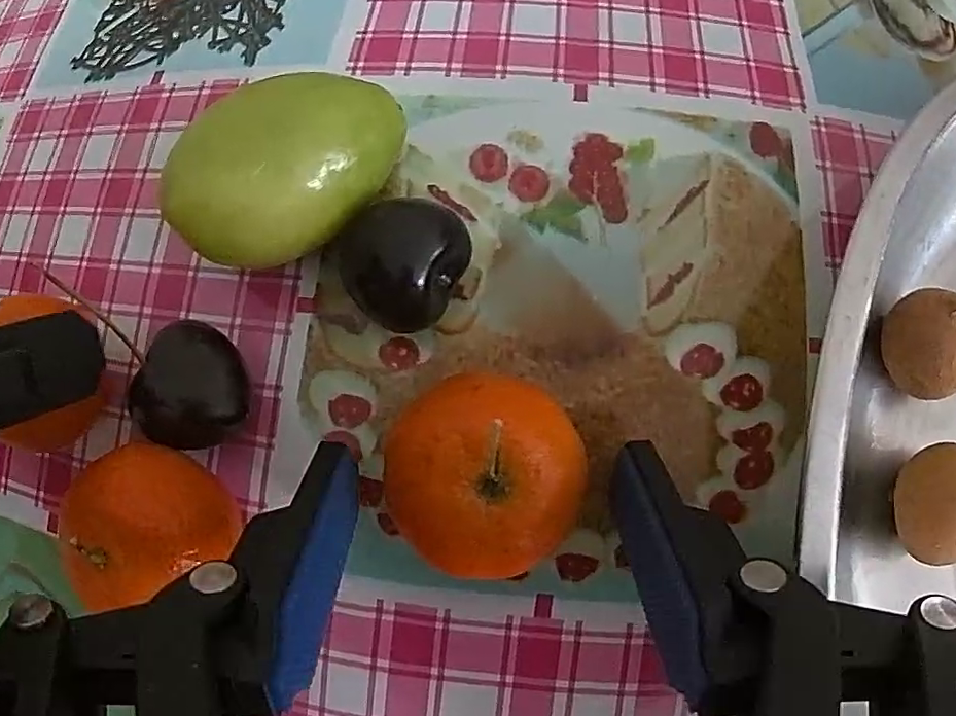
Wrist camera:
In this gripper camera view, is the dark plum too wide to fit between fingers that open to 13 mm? Yes
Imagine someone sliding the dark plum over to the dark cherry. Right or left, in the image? Left
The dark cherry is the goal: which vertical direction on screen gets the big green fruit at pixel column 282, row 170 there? Down
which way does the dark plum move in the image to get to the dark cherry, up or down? Down
